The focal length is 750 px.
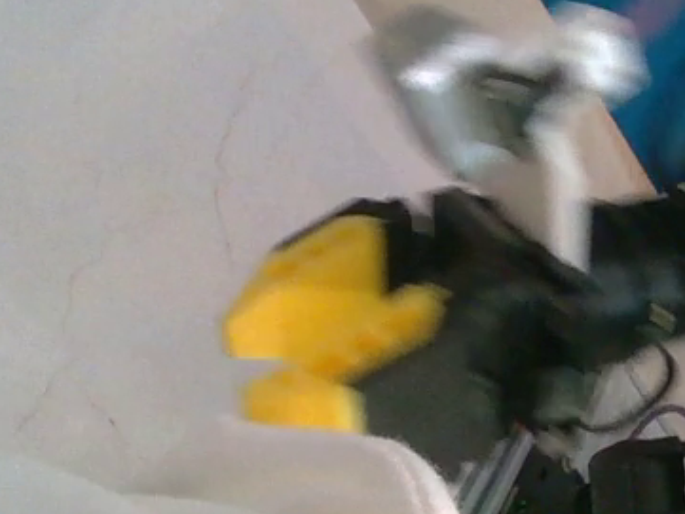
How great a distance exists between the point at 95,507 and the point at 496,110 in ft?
0.891

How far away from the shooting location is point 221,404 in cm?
42.7

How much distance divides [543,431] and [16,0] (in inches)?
15.39

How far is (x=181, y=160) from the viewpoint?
484 mm

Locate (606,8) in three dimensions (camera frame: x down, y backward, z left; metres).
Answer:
(-0.222, -0.655, -0.236)

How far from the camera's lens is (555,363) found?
0.211 metres

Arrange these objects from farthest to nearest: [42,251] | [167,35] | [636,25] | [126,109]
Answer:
[636,25], [167,35], [126,109], [42,251]

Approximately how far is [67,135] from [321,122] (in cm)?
21.3

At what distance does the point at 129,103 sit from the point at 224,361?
16.8 centimetres

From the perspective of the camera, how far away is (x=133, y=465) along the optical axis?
0.378m

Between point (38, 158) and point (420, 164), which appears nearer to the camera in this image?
point (38, 158)

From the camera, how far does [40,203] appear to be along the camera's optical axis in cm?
40.8

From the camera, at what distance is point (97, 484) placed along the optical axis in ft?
1.192

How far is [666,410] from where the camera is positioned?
2.518ft

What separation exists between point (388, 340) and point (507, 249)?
4.6cm

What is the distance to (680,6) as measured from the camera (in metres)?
0.623

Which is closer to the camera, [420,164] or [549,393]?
[549,393]

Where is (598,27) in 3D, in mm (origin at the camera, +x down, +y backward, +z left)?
(-60, -190, -67)

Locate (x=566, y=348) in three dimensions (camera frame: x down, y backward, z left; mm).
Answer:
(26, -207, -64)

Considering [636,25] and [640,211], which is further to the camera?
[636,25]

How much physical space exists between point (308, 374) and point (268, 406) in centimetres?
1.4

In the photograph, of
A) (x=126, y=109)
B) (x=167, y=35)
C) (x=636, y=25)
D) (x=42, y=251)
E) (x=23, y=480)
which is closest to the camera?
(x=23, y=480)

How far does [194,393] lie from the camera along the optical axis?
0.418 metres
